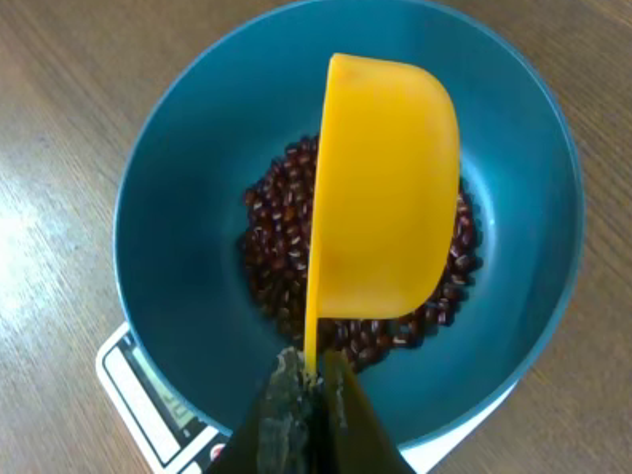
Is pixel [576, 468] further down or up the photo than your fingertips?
Pixel [576, 468] is further down in the photo.

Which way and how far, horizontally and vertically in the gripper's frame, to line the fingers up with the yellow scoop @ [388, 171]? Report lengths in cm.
Go 1.4 centimetres right and 3.1 centimetres up.

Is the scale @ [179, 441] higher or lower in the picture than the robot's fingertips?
The scale @ [179, 441] is lower in the picture.

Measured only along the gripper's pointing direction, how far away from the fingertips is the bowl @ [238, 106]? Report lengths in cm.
The bowl @ [238, 106] is 16.1 centimetres ahead.

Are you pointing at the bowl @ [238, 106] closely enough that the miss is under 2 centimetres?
No

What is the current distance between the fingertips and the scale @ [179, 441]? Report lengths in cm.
19.7 centimetres away.

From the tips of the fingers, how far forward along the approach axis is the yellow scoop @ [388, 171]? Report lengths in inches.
Estimated 0.9 inches.

